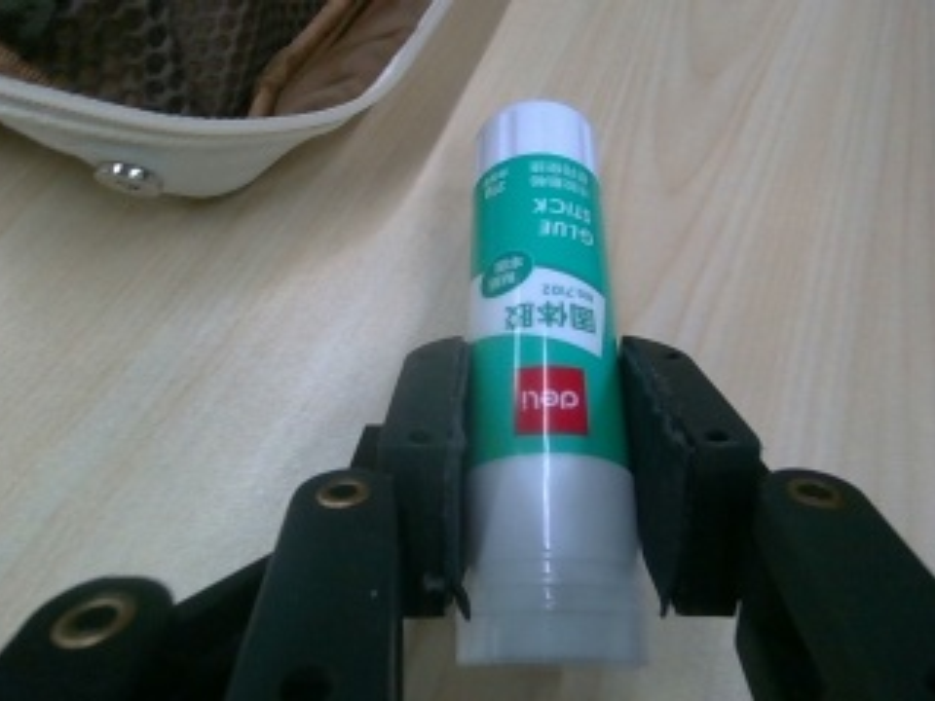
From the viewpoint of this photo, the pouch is one hundred eighteen millimetres away.
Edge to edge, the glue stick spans twenty-one millimetres.
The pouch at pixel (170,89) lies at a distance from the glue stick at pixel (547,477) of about one hundred millimetres.
